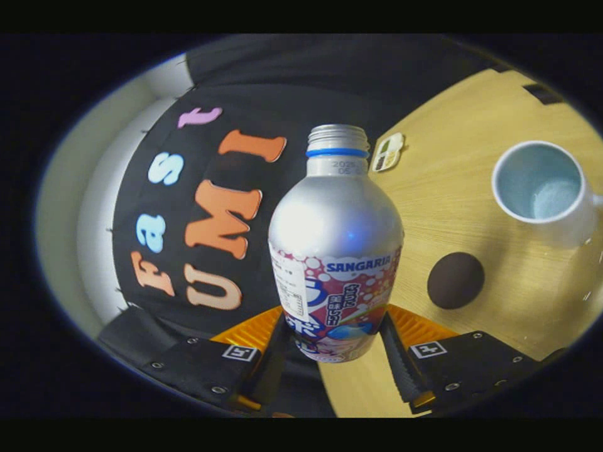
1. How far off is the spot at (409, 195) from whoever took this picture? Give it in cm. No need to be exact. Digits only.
31
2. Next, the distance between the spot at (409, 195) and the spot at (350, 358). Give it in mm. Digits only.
302
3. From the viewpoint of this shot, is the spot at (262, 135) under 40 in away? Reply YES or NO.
YES.
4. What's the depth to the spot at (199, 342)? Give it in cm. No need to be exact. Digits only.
7
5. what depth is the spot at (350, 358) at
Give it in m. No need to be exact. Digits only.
0.11
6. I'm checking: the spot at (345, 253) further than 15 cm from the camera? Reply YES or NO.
NO.
